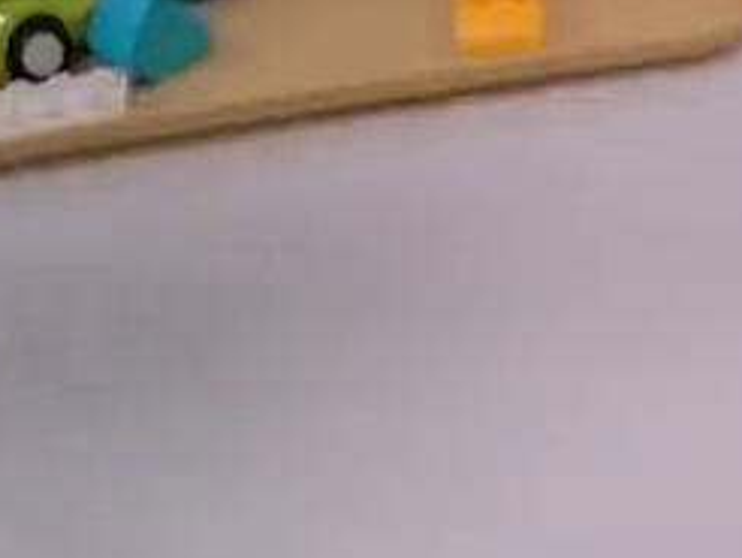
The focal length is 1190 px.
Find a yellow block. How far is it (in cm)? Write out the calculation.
Location: (499, 4)
Endpoints: (458, 8), (542, 4)
Span in the image = sqrt((542 - 458)^2 + (8 - 4)^2) = 84 px
Real span ≈ 3.2 cm
Distance from the camera = focal length * real span / span in the image = 1190 * 3.2 / 84 = 45.3 cm
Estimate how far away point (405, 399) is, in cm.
34.2
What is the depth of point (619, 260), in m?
0.375
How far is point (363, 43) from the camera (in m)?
0.469
